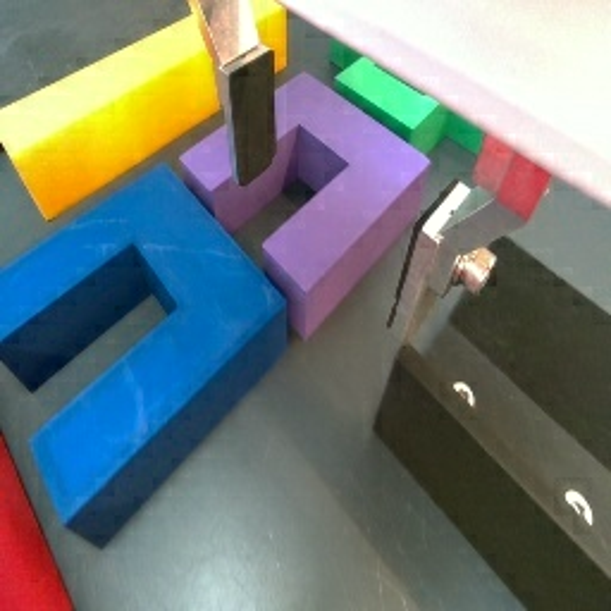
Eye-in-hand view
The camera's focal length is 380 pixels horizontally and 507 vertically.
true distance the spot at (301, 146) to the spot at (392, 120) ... 5.7 cm
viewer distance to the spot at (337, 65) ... 30.8 cm
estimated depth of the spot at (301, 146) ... 22.8 cm
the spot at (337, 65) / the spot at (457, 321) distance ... 20.4 cm
